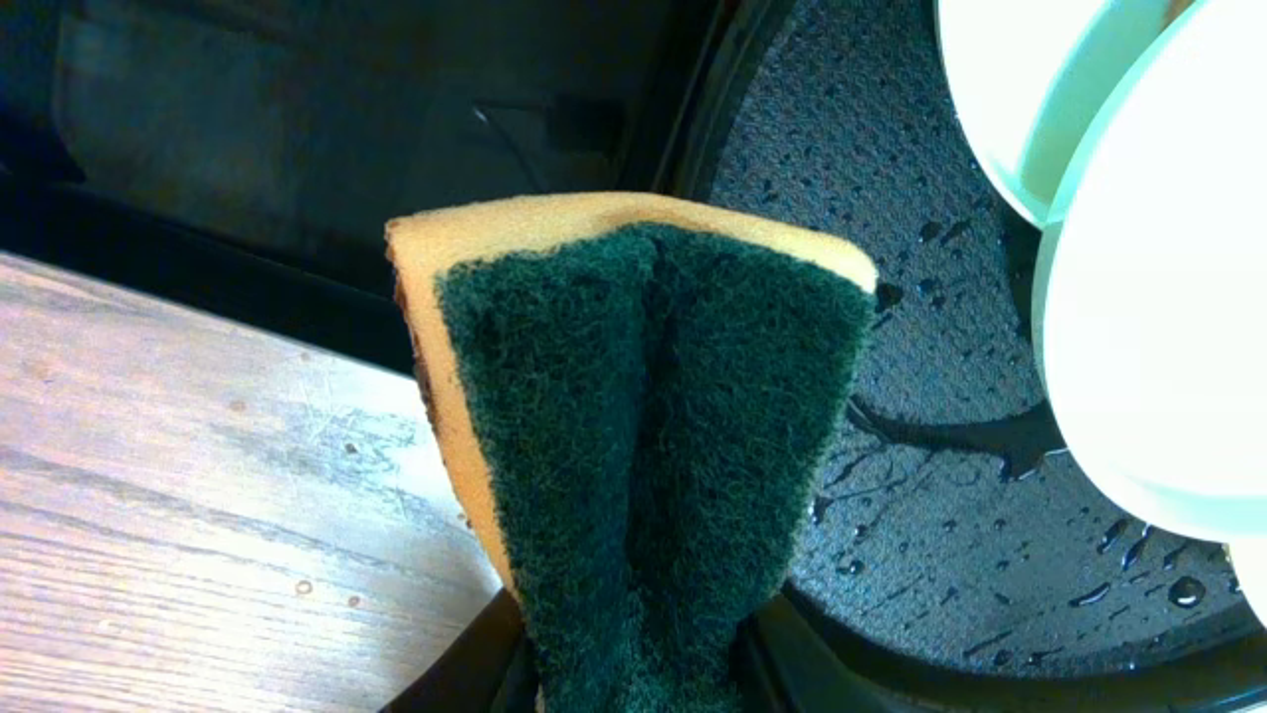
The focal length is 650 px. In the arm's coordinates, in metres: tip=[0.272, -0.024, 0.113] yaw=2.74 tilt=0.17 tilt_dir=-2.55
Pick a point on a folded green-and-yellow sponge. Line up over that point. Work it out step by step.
Folded green-and-yellow sponge: pixel (644, 436)
Going straight down, the gripper lands at: (631, 585)
Gap right in the image: about 0.000 m
Gap up in the image: about 0.033 m
Image right, in the arm's axes = (cos(yaw), sin(yaw)) = (cos(2.74), sin(2.74)) = (-0.920, 0.391)
Image up, in the arm's axes = (-sin(yaw), cos(yaw)) = (-0.391, -0.920)
Move = gap right * image right + gap up * image up = 0.000 * (-0.920, 0.391) + 0.033 * (-0.391, -0.920) = (-0.013, -0.030) m
Goal = tip + move = (0.272, -0.024) + (-0.013, -0.030) = (0.259, -0.054) m
Length of the move = sqrt((-0.013)^2 + (-0.030)^2) = 0.033 m
Lined up before moving (within 0.02 m)? 0.033 >= 0.02, so no
